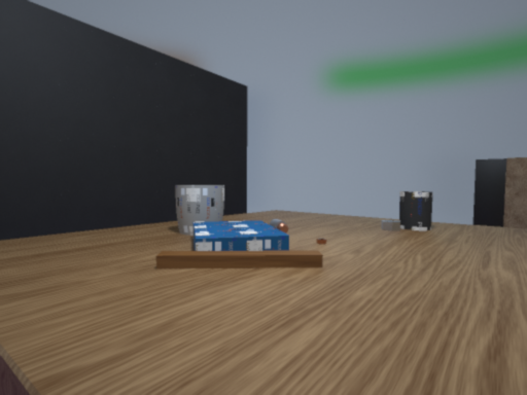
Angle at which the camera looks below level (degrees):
3°
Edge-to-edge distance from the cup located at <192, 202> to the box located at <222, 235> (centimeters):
1.8cm
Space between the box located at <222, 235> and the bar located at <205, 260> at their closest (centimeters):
1.1cm
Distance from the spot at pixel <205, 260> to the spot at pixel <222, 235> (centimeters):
5.8cm
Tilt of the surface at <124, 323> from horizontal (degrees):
0°
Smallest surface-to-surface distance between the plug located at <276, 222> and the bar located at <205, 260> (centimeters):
16.9cm
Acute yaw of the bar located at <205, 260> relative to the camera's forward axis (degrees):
86°
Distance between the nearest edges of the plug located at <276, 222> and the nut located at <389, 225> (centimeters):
20.1cm
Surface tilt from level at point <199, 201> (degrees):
88°
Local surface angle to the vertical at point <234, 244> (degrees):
0°
